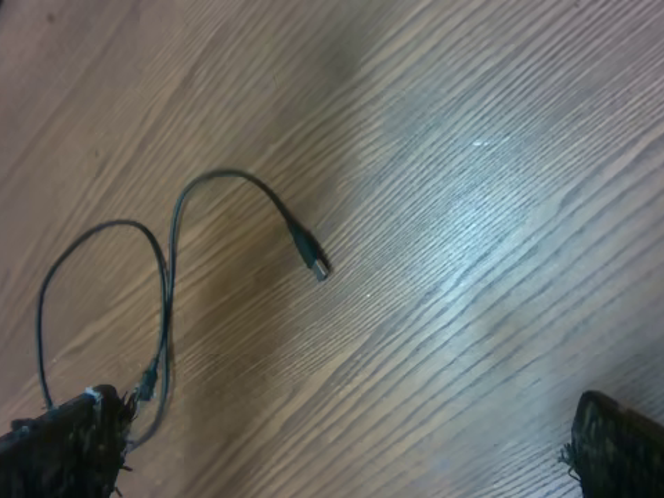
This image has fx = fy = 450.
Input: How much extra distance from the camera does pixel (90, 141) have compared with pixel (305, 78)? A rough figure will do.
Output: About 108 millimetres
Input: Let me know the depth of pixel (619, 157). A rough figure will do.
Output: About 250 millimetres
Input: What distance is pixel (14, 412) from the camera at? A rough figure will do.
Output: About 490 millimetres
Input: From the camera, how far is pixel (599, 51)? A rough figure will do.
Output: About 256 millimetres
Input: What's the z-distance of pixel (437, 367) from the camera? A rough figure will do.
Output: About 293 millimetres
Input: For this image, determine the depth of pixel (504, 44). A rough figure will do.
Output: About 281 millimetres
